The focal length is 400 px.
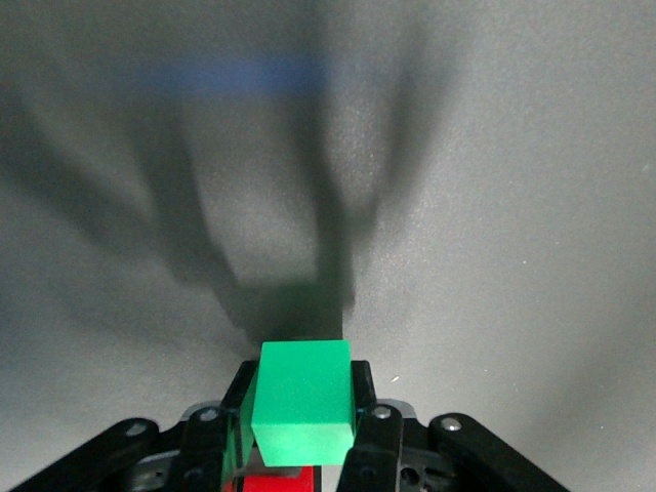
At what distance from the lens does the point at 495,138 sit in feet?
0.387

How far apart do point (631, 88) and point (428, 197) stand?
62 millimetres

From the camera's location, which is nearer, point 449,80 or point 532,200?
point 449,80

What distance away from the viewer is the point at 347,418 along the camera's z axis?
12.6 cm

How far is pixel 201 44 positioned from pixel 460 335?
0.152 meters

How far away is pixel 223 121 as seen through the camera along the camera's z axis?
0.112m

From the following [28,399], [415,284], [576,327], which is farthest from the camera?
[28,399]

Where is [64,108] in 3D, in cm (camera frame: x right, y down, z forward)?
(-7.3, -3.9, 10.8)

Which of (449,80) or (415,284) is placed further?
(415,284)

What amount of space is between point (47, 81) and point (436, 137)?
10.7cm

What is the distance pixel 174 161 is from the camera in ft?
0.391

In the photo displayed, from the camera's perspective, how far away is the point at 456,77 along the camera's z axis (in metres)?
0.106

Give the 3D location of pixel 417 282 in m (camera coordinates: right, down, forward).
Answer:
(0.034, 0.013, 0.157)

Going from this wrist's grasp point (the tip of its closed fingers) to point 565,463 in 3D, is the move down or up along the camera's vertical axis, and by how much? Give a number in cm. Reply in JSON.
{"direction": "down", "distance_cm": 9.1}

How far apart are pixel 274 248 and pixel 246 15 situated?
74 mm

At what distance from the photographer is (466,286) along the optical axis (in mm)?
160

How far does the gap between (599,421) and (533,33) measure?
0.800 feet

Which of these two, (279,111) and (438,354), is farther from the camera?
(438,354)

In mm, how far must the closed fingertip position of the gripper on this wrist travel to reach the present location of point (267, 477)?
72

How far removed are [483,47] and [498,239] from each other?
0.222 feet

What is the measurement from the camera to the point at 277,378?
5.44 inches

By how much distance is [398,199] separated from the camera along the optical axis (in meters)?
0.131

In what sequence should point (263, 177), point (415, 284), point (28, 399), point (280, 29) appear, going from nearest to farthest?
point (280, 29), point (263, 177), point (415, 284), point (28, 399)

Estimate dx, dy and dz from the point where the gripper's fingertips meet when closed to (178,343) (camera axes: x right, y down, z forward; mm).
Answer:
(-58, -20, 13)

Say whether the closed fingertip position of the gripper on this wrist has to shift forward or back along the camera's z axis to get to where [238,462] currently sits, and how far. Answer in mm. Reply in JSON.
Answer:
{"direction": "back", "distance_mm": 39}

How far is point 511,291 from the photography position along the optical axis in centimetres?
16.2

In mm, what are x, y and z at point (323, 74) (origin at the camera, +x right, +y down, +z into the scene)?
(-2, -46, 104)
